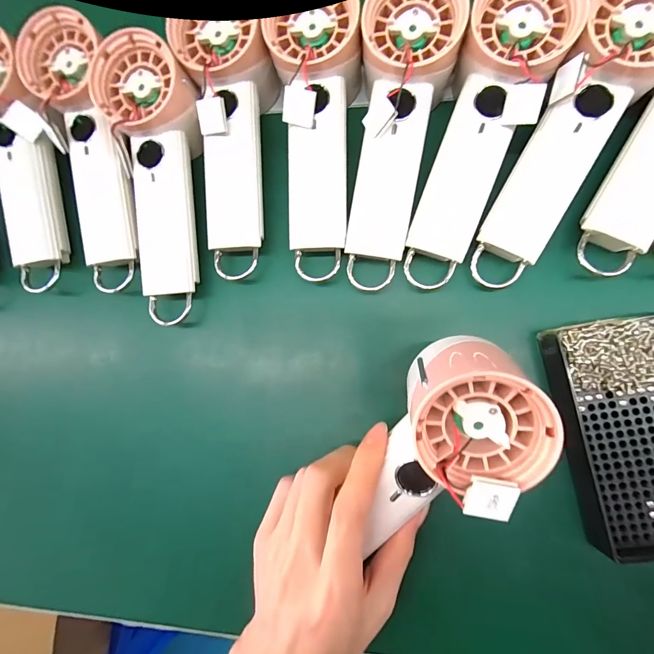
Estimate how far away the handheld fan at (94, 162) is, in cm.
25.6
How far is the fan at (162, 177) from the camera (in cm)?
25.2
